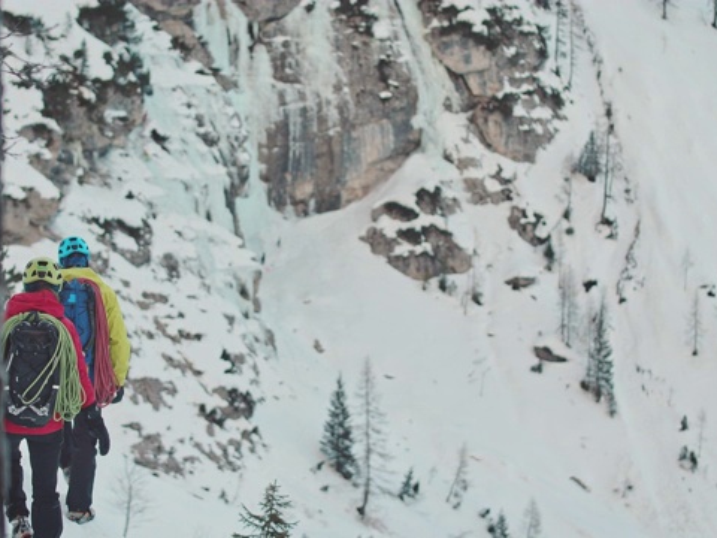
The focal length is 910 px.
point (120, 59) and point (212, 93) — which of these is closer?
point (120, 59)

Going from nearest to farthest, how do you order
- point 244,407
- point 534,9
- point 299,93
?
point 244,407
point 299,93
point 534,9

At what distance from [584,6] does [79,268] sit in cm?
7084

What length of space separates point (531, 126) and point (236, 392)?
3343 cm

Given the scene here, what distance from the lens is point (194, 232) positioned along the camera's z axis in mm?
30809

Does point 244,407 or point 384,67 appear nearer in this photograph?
point 244,407

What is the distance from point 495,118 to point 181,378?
3407 centimetres

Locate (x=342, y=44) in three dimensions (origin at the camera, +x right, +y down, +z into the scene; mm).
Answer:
(-878, -12514, 50591)

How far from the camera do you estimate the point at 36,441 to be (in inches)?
213

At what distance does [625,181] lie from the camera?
54996mm

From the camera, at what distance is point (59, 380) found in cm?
509

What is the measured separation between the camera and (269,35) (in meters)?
48.6

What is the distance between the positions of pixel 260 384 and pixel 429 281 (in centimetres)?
1932

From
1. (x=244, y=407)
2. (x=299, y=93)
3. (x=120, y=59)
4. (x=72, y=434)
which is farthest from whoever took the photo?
(x=299, y=93)

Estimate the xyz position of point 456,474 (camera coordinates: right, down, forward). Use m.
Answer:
(3.43, 7.21, 32.05)

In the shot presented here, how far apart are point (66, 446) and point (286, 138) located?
4275cm

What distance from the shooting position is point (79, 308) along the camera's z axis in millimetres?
6023

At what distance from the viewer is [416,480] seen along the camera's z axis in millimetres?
30795

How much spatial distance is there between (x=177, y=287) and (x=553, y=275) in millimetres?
26108

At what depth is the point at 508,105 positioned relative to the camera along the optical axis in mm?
53426

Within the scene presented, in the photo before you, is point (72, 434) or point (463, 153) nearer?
point (72, 434)

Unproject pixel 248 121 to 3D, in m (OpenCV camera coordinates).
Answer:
(-5.75, -7.70, 47.41)

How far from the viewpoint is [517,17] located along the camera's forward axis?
181 feet
